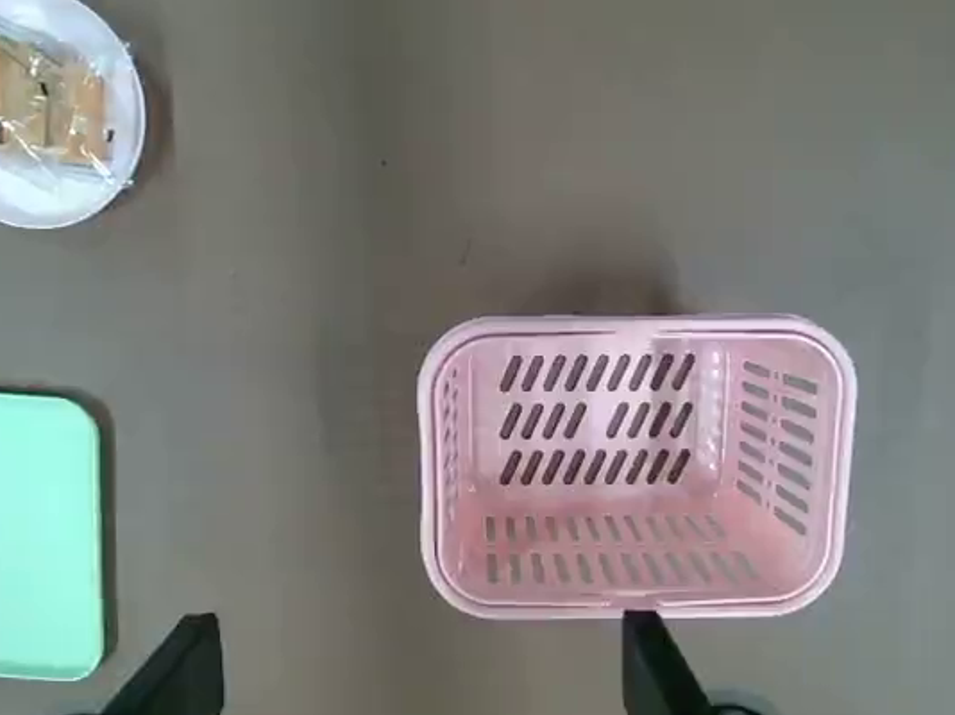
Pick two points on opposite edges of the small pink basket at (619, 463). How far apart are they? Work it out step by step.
True size ~ 27.4 cm
Edge pixels: (423, 469), (849, 465)
Size in pixels = sqrt((849 - 423)**2 + (469 - 465)**2) = 426 px
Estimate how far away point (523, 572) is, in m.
0.49
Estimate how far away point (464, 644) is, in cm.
62.8
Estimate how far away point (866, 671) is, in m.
0.62
